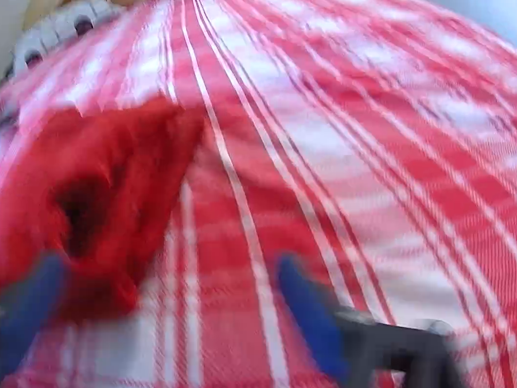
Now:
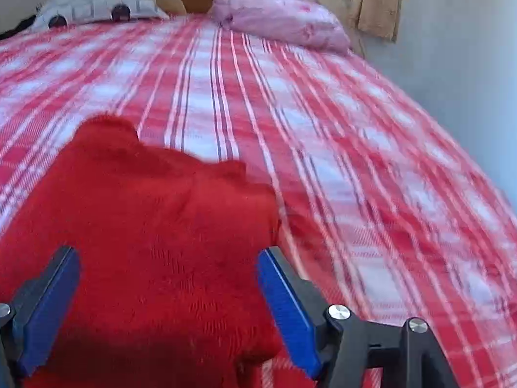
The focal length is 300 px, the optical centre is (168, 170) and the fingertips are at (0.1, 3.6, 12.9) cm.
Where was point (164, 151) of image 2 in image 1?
[99, 114]
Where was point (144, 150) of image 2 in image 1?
[81, 121]
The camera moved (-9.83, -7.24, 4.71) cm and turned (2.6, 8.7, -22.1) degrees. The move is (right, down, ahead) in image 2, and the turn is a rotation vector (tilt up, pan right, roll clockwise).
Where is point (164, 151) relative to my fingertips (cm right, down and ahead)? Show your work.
Same point in image 1: (99, 114)
Lens distortion: small
Corrected for the turn = (99, 114) rotated by (-2.6, -8.7, 22.1) degrees = (76, 94)
Shift in x = 76 - 164 = -88 px
Pixels from centre = 76 - 168 = -92 px
Depth = (focal length * move right - pixels from centre * move ahead) / shift = (300 * (-9.83) - (-92) * 4.71) / (-88) = (-2949 - (-433.32)) / (-88) = -2515.68 / (-88) = 28.6 cm
Right of the camera = (x - centre x) * depth / focal length = (164 - 168) * 28.6 / 300 = -0.4 cm
Down from the camera = (y - centre y) * depth / focal length = (151 - 170) * 28.6 / 300 = -1.8 cm
Offset = (right, down, depth) - fingertips = (-0.4, -1.8, 28.6) - (0.1, 3.6, 12.9) = (-0.5, -5.4, 15.7) cm
Between the fingers? no
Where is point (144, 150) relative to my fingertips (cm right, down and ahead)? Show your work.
Same point in image 1: (81, 121)
Lens distortion: small
Corrected for the turn = (81, 121) rotated by (-2.6, -8.7, 22.1) degrees = (55, 93)
Shift in x = 55 - 144 = -89 px
Pixels from centre = 55 - 168 = -113 px
Depth = (focal length * move right - pixels from centre * move ahead) / shift = (300 * (-9.83) - (-113) * 4.71) / (-89) = (-2949 - (-532.23)) / (-89) = -2416.77 / (-89) = 27.2 cm
Right of the camera = (x - centre x) * depth / focal length = (144 - 168) * 27.2 / 300 = -2.2 cm
Down from the camera = (y - centre y) * depth / focal length = (150 - 170) * 27.2 / 300 = -1.8 cm
Offset = (right, down, depth) - fingertips = (-2.2, -1.8, 27.2) - (0.1, 3.6, 12.9) = (-2.3, -5.4, 14.3) cm
Between the fingers? no
